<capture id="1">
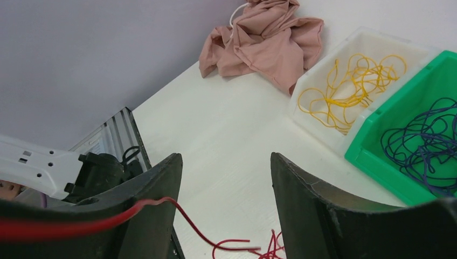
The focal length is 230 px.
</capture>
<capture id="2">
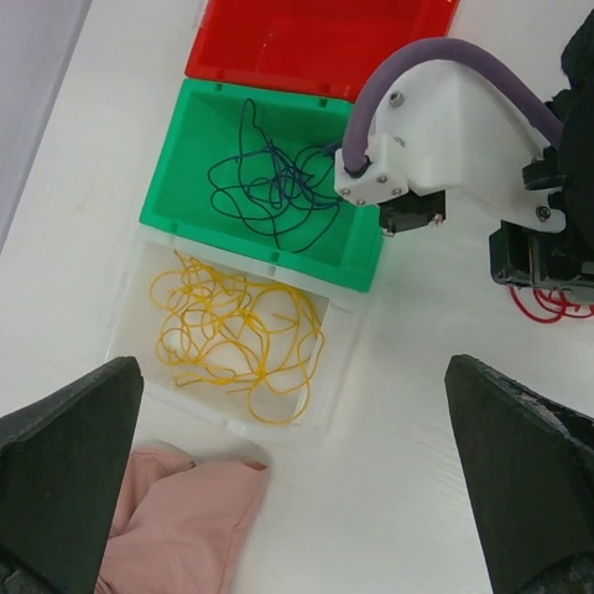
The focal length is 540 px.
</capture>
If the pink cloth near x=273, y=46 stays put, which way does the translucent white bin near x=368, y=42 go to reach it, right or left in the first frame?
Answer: Left.
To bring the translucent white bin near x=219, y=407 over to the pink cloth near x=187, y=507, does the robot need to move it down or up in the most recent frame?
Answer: Down.
